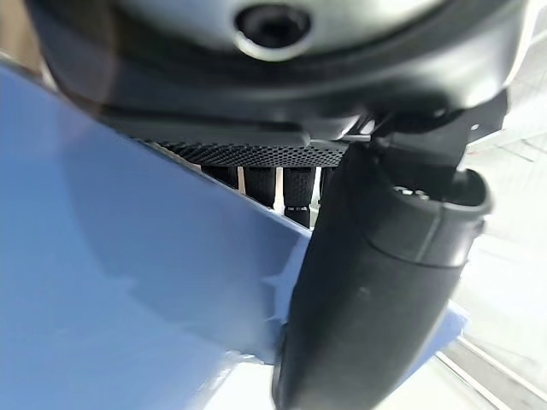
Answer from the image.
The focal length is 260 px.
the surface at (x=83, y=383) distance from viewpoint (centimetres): 10
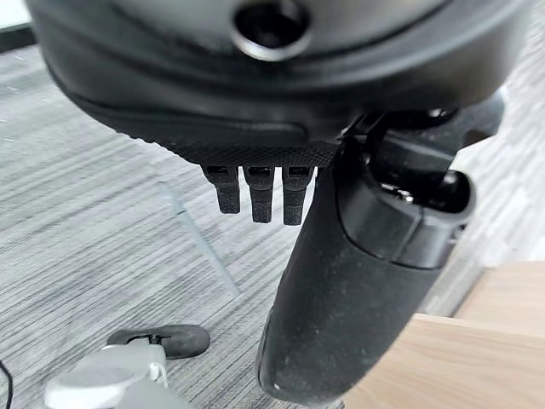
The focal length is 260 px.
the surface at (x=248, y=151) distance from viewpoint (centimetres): 9
